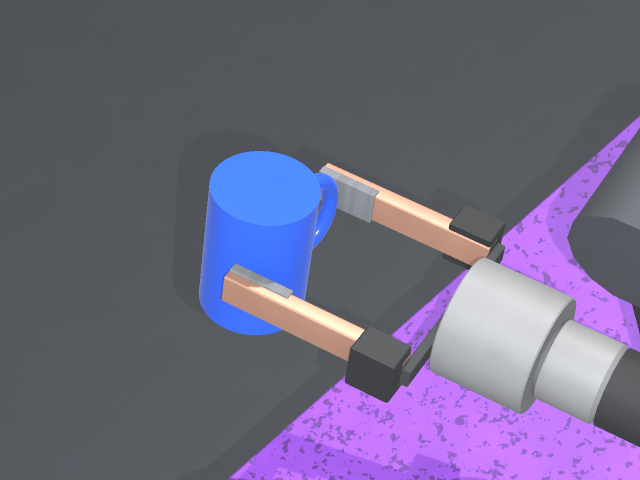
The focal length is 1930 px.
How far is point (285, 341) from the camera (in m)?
2.14
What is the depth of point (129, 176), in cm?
231.5
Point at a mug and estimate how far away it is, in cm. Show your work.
Position in the image: (262, 229)
Edges: (206, 224), (310, 261)
Span in pixels = sqrt((310 - 206)^2 + (261 - 224)^2) = 110 px
Actual span: about 6.7 cm
Depth = focal length * actual span / span in pixels = 1930 * 6.7 / 110 = 117.6 cm
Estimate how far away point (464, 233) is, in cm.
116.6
